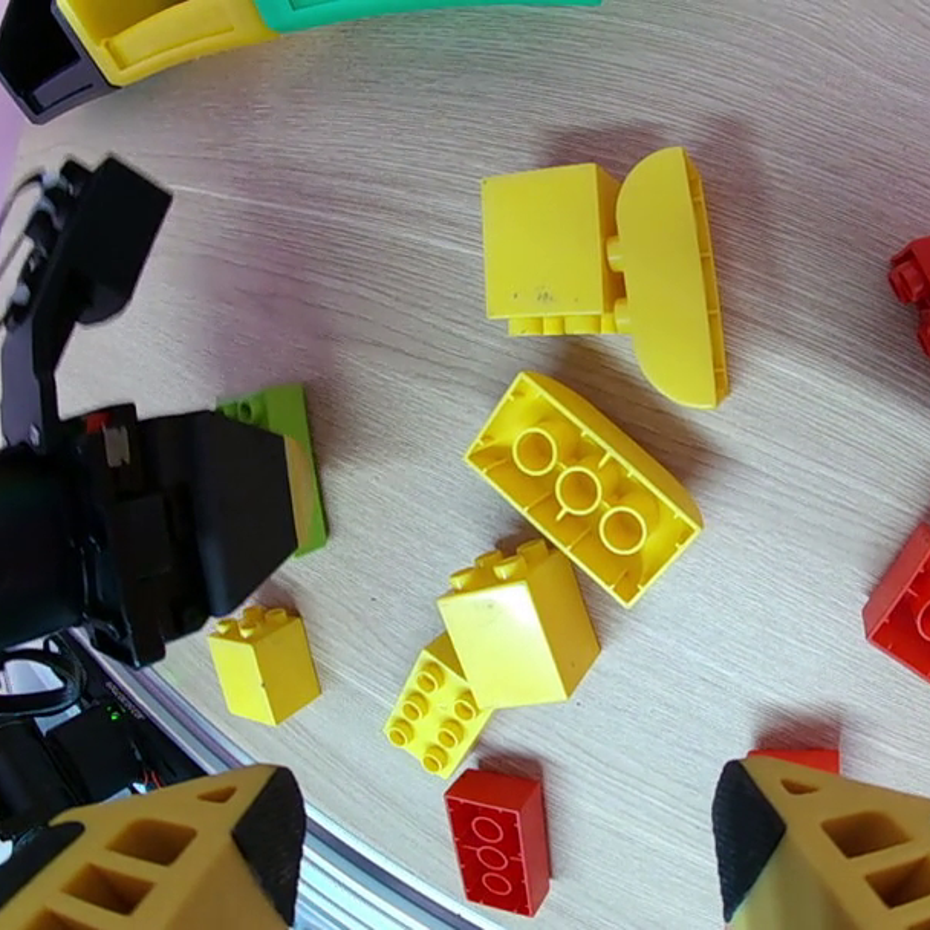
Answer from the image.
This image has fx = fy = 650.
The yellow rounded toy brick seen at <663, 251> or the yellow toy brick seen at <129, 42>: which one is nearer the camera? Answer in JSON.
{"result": "yellow rounded toy brick"}
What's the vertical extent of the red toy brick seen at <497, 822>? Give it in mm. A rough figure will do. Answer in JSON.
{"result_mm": 23}
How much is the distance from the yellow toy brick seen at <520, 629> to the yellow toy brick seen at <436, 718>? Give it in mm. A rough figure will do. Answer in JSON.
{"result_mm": 64}
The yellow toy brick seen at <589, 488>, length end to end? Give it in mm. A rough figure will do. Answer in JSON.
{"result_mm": 63}
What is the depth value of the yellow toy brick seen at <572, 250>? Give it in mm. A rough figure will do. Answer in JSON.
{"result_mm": 149}
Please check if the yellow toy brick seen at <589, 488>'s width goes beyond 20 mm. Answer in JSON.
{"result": true}
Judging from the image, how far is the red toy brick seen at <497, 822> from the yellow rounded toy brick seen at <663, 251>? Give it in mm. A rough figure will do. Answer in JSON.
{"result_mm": 198}
